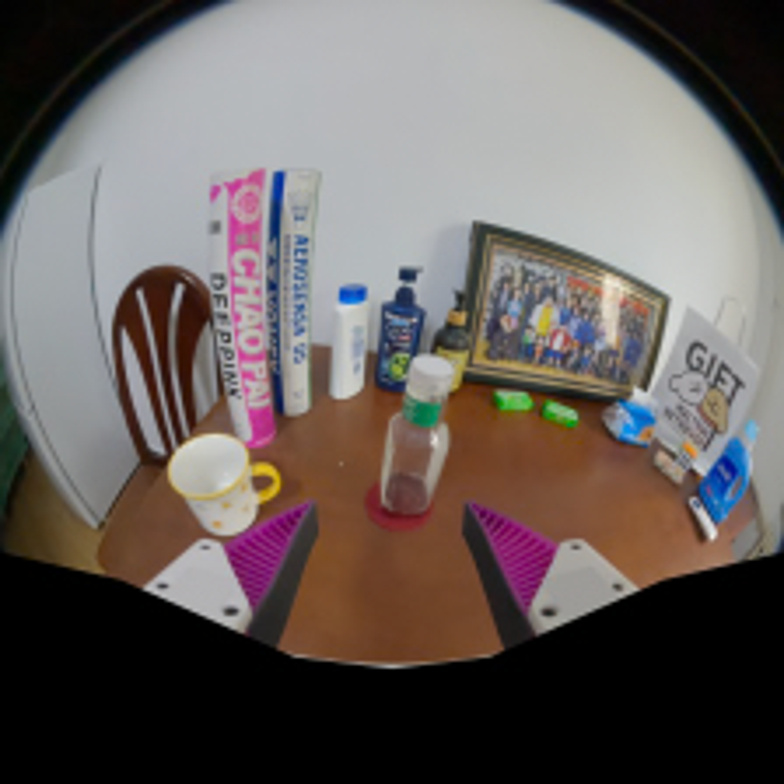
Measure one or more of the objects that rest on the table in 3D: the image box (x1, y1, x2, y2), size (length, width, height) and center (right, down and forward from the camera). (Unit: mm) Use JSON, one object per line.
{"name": "white yellow mug", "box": [168, 434, 280, 536], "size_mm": [124, 91, 90], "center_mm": [-193, 112, 305]}

